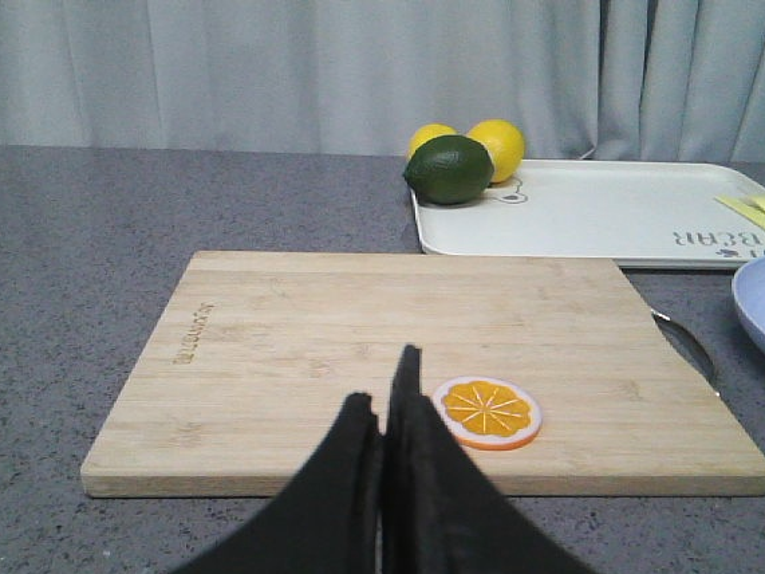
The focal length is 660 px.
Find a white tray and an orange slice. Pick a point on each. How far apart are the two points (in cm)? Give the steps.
White tray: pixel (642, 215), depth ≈ 65.7 cm
Orange slice: pixel (488, 412), depth ≈ 34.5 cm
Difference in the image plane ≈ 24.2 cm
Depth difference = 65.7 - 34.5 = 31.2 cm
Straight-line distance = √(difference in the image plane² + depth difference²) = √(24.2² + 31.2²) = 39.5 cm
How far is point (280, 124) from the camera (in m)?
0.796
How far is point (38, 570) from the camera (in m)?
0.275
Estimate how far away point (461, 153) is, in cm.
62.8
